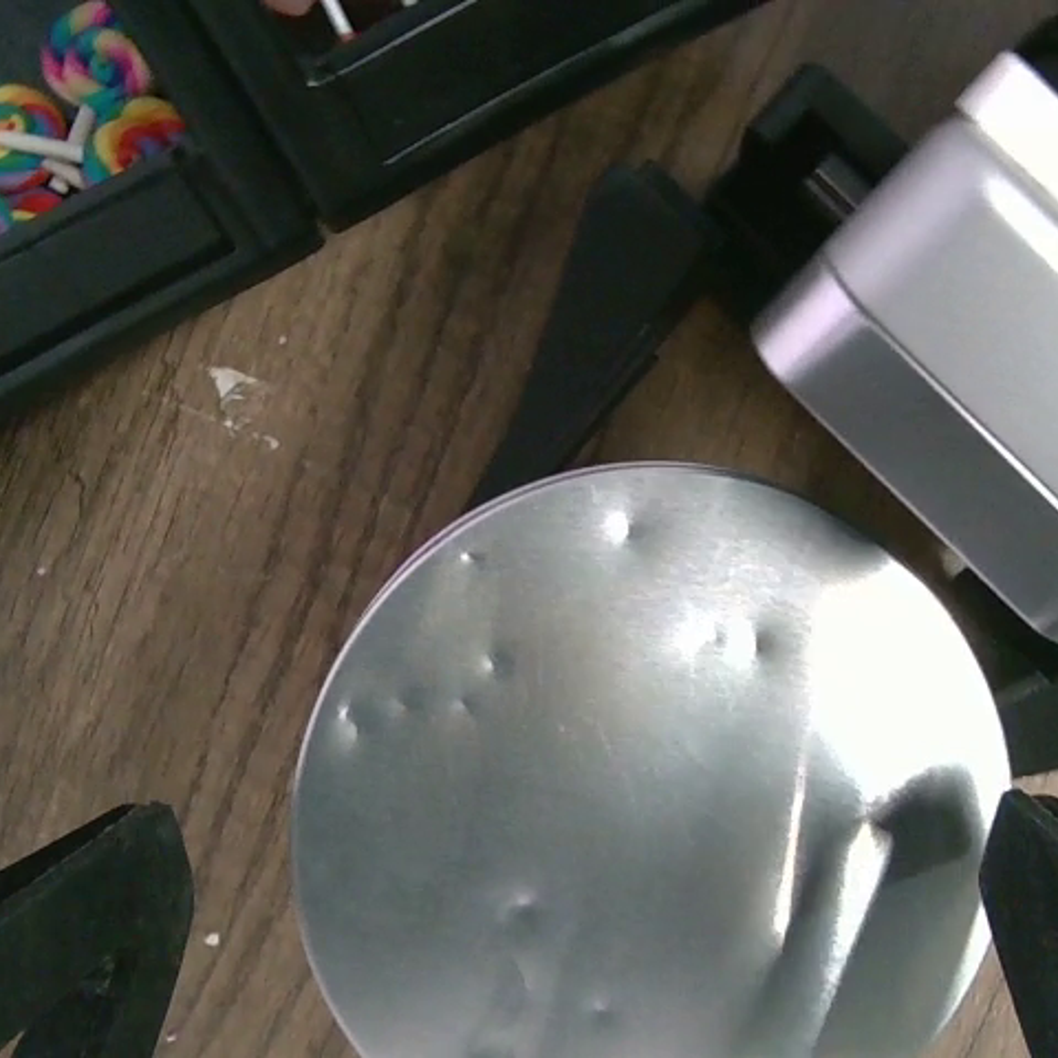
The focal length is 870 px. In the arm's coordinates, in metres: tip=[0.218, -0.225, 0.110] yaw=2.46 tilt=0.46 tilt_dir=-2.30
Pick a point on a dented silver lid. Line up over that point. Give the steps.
Dented silver lid: pixel (640, 752)
Going straight down, the gripper lands at: (587, 844)
Error right in the image ≈ 0.006 m
Error up in the image ≈ 0.010 m
Image right, in the arm's axes = (cos(yaw), sin(yaw)) = (cos(2.46), sin(2.46)) = (-0.777, 0.630)
Image up, in the arm's axes = (-sin(yaw), cos(yaw)) = (-0.630, -0.777)
Move = error right × image right + error up × image up = 0.006 × (-0.777, 0.630) + 0.010 × (-0.630, -0.777) = (-0.011, -0.004) m
New position = tip + move = (0.218, -0.225) + (-0.011, -0.004) = (0.207, -0.229) m
Length of the move = √((-0.011)² + (-0.004)²) = 0.012 m
Lined up before the move (within 0.02 m)? 0.012 < 0.02, so yes
